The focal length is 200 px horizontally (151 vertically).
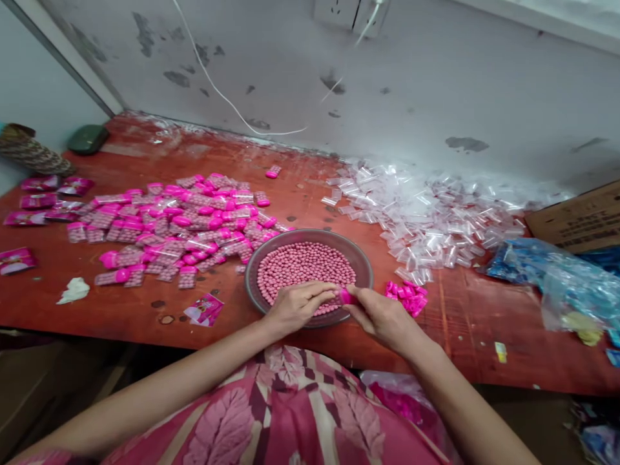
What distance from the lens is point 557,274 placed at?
1.677ft

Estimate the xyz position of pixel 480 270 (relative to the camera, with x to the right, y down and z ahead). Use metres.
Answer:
(0.594, 0.176, 0.664)

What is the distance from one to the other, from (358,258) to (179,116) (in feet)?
3.15

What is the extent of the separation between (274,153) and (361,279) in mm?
693

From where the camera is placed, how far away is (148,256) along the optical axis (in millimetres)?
518

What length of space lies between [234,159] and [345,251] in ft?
1.97

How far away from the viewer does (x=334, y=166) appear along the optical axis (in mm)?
799

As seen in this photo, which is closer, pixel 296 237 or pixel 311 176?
pixel 296 237

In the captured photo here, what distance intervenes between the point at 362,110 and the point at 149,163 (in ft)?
2.44

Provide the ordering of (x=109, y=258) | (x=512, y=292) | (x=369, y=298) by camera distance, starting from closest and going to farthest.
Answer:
(x=369, y=298)
(x=109, y=258)
(x=512, y=292)

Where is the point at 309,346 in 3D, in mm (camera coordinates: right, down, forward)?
(2, 378, 506)

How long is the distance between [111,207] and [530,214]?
150.0 centimetres

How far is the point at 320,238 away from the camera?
0.56 m

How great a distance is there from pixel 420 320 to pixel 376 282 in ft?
0.58

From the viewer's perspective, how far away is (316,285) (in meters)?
0.30

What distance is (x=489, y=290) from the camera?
2.099 feet

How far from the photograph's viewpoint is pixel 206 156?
29.19 inches

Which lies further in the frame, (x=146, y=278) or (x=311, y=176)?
(x=311, y=176)

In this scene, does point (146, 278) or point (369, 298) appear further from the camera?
point (146, 278)

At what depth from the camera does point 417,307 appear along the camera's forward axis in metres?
0.55

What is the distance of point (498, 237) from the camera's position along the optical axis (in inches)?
28.65

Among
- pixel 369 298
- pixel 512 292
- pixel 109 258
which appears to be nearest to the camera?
pixel 369 298

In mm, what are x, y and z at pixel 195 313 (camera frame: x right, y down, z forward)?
(-274, 258, 501)
